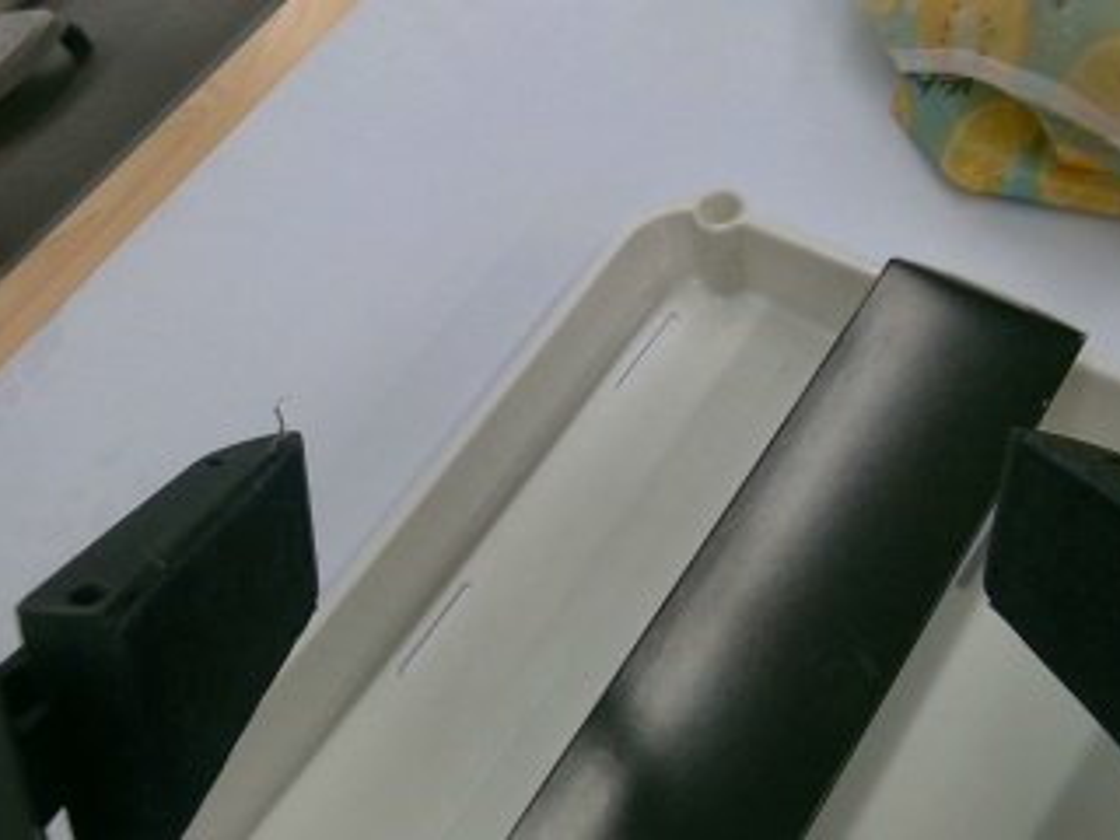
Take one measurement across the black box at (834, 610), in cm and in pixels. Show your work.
Actual span ≈ 4.8 cm
Edge pixels: (711, 529), (904, 656)
Span in the image = √((904 - 711)² + (656 - 529)²) = 231 px
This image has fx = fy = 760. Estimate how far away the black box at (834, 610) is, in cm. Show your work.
Depth = focal length · actual span / span in the image = 760 · 4.8 / 231 = 15.8 cm
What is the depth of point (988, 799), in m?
0.19
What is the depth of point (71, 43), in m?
1.54
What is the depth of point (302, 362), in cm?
30.1
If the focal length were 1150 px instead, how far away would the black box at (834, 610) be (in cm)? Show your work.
Depth = focal length · actual span / span in the image = 1150 · 4.8 / 231 = 23.9 cm
